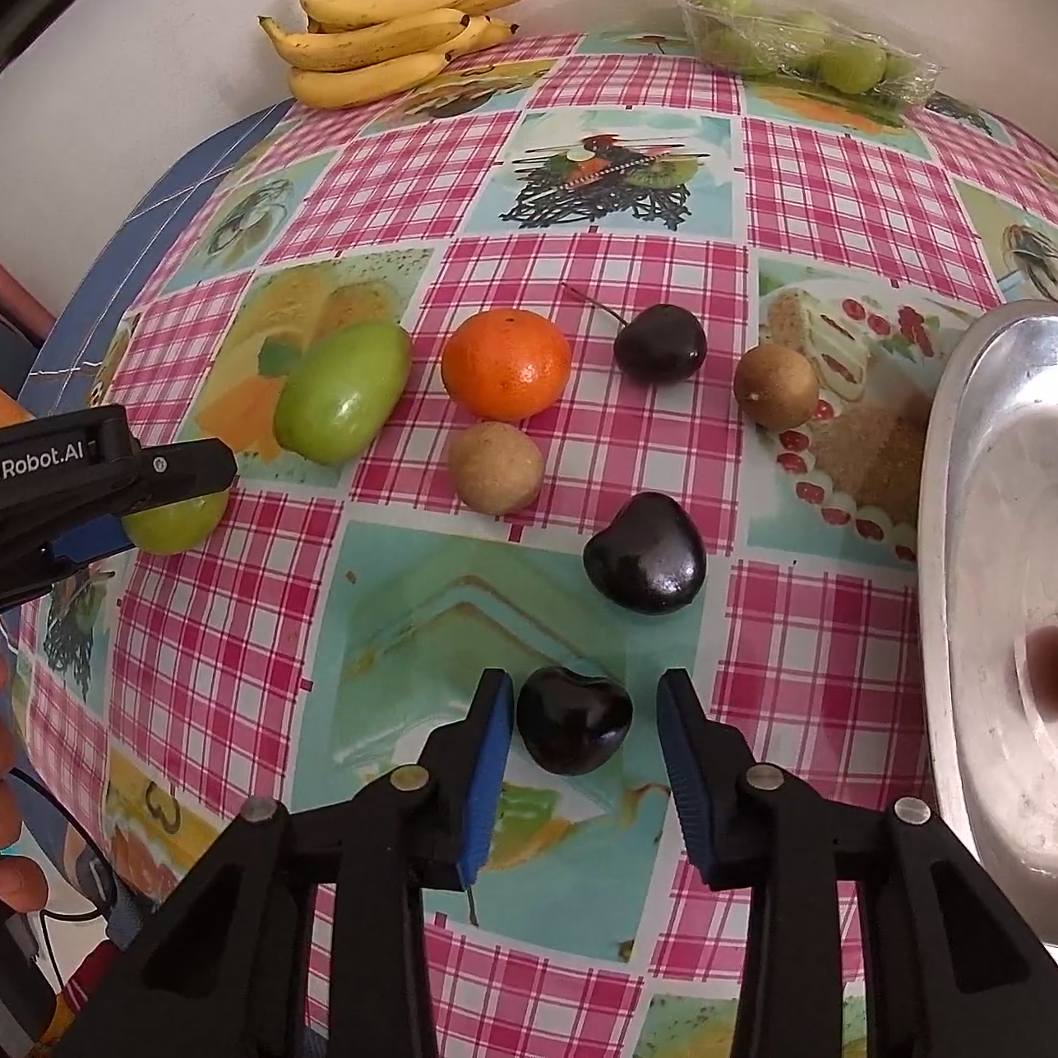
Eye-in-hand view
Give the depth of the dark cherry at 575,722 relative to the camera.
11.1 cm
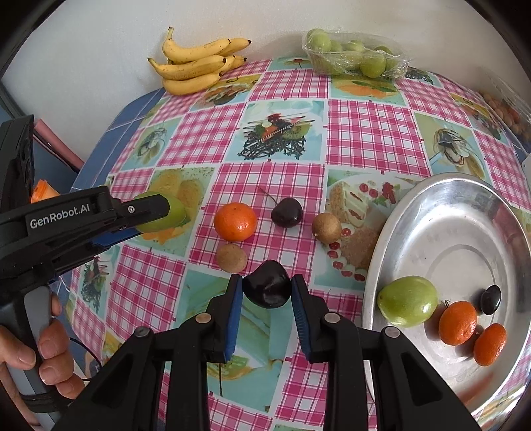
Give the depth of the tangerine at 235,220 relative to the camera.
16.8 cm
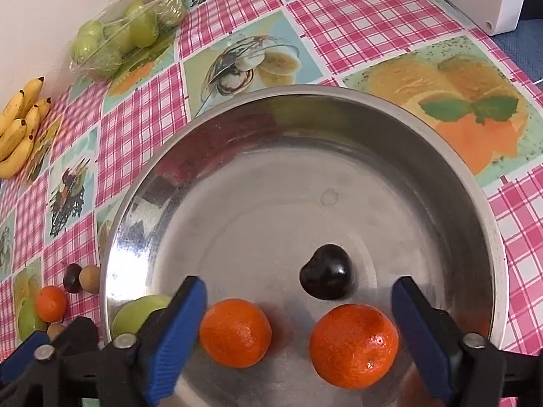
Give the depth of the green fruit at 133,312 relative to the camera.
15.0 cm
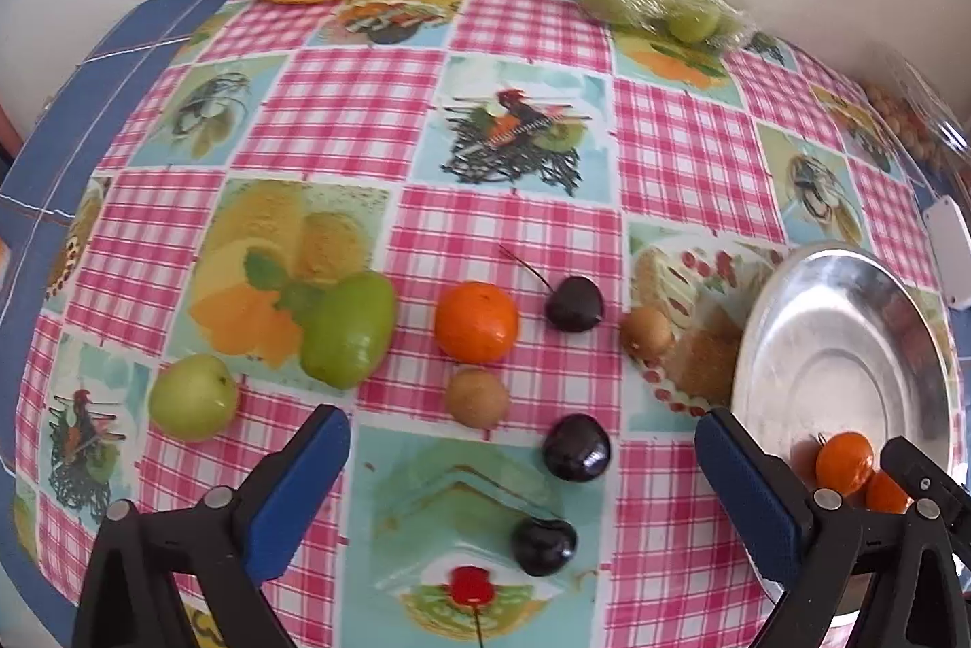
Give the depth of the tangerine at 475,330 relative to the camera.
16.7 cm
